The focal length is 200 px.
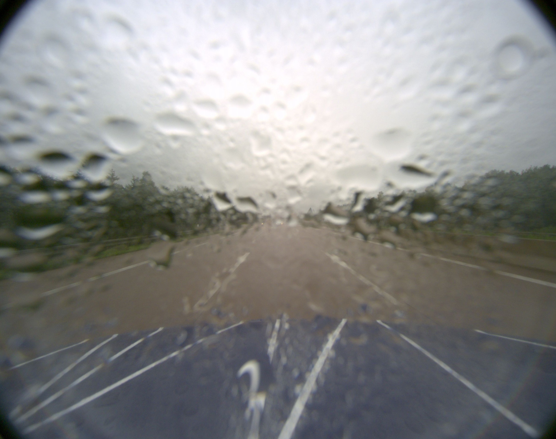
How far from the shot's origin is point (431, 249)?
338 inches

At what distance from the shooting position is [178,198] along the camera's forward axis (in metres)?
46.4

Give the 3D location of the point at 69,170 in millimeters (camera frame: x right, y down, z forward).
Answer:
(-39141, -9483, 36520)

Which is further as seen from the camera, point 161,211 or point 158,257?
point 161,211

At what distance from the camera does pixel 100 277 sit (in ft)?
20.9

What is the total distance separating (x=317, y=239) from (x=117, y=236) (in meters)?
29.0

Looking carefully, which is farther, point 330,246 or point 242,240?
point 242,240

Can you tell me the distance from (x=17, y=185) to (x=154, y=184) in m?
22.8

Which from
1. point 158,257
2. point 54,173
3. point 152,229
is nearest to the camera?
point 158,257

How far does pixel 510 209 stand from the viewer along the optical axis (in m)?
44.3

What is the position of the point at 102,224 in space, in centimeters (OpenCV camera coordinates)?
(-2432, 44, 2688)

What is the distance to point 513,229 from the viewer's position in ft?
19.3

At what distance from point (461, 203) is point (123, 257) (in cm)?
7907

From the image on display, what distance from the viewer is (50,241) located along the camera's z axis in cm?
2209

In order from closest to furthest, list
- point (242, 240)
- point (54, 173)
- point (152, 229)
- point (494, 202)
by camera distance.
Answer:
point (242, 240), point (152, 229), point (54, 173), point (494, 202)

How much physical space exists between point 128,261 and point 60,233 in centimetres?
2045

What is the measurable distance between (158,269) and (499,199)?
232ft

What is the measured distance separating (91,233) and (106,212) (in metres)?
5.22

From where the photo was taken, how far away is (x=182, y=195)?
4700 cm

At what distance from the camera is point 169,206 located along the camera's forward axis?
41717mm

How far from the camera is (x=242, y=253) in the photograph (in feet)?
32.8

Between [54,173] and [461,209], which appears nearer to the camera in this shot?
[54,173]

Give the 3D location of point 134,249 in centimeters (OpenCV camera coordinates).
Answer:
(-886, 171, 1196)
